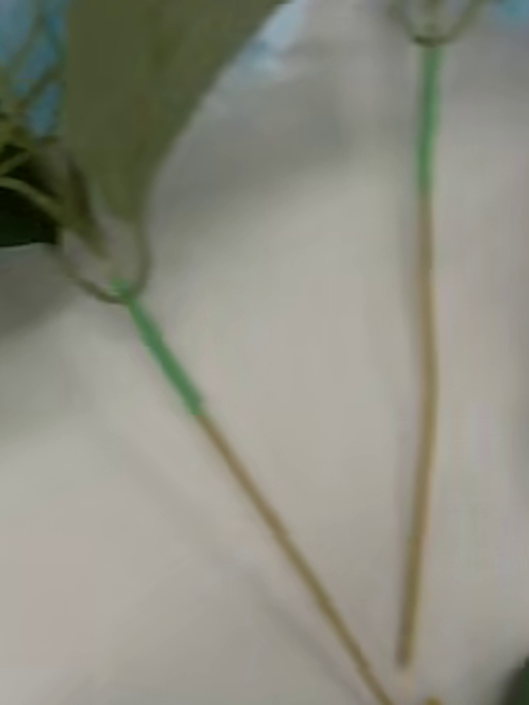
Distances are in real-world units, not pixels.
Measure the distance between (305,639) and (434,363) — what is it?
9.0 centimetres

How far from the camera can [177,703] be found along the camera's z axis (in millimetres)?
210

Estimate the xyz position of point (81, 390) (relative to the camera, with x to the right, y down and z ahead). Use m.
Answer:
(-0.047, 0.010, 0.207)

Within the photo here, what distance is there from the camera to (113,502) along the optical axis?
20.8cm

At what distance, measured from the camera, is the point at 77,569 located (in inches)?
7.98

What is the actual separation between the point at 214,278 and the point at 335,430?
0.182ft

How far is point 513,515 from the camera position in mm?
258

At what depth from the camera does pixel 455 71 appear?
0.864ft

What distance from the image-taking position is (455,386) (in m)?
0.253

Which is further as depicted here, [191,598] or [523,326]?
[523,326]

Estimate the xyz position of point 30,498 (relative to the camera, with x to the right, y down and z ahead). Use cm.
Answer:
(-5.9, 3.7, 20.0)

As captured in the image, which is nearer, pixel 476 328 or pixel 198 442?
pixel 198 442

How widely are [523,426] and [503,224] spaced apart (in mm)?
64

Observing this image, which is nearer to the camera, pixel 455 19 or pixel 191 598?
pixel 191 598

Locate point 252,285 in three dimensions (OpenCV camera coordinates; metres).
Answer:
(-0.004, -0.018, 0.229)

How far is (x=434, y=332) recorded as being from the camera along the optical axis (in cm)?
25.2

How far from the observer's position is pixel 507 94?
27.1cm

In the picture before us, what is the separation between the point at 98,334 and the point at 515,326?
133 millimetres

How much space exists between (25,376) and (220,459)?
5.7 cm

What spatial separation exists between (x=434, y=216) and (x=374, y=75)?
46 millimetres

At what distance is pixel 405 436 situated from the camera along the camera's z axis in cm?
24.5
